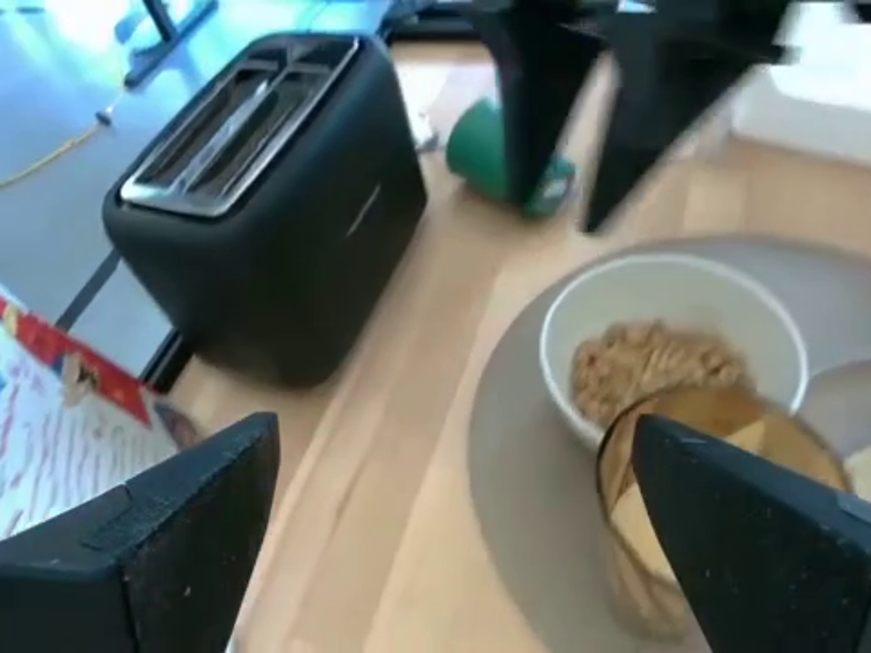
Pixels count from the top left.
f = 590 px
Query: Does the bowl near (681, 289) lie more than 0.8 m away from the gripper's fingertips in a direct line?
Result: No.
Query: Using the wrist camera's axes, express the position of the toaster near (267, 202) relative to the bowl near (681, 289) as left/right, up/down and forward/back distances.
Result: 0.27 m to the left, then 0.05 m up, then 0.05 m back.
